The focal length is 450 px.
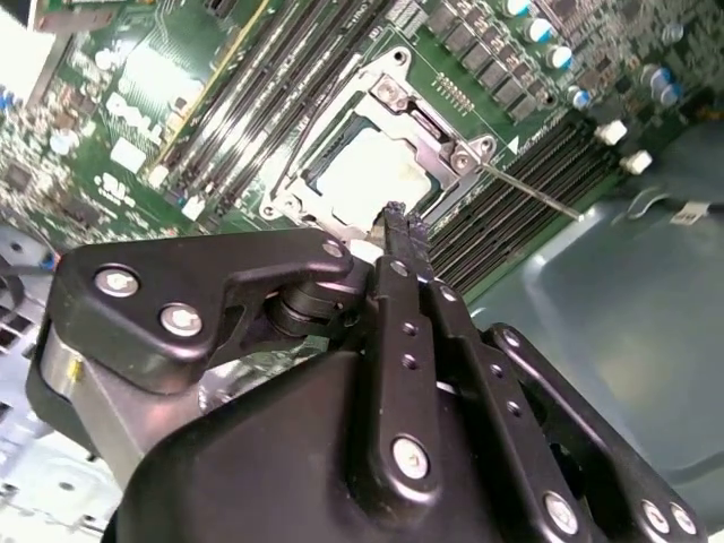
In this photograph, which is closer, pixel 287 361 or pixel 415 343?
pixel 415 343

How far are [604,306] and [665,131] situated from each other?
0.089 meters

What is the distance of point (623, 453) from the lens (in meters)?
0.092

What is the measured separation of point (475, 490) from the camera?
0.071 metres

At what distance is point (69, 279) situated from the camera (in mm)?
65

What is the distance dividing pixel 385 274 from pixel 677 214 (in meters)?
0.148

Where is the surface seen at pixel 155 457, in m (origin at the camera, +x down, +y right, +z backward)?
(0.023, -0.025, -0.054)

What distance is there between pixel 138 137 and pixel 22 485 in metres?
0.175

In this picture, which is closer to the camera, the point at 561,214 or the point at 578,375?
the point at 578,375

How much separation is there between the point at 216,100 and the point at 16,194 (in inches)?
4.63

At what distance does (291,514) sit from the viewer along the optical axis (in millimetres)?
55

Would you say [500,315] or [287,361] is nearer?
[500,315]

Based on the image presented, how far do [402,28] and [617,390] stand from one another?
162 mm

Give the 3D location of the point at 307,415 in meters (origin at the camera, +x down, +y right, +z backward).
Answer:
(0.023, -0.008, -0.069)

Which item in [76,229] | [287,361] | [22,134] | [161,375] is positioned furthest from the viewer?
[287,361]

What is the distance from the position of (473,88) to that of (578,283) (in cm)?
10.1

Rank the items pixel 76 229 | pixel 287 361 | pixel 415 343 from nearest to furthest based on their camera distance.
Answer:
pixel 415 343
pixel 76 229
pixel 287 361

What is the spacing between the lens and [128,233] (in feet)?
0.763

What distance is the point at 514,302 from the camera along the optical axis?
9.09 inches

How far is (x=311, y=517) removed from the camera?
0.182 feet

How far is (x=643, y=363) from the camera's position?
0.160m

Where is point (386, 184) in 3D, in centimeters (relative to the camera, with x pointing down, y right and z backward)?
(-3.9, 1.2, -21.0)

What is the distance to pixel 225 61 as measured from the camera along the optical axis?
18.5 centimetres
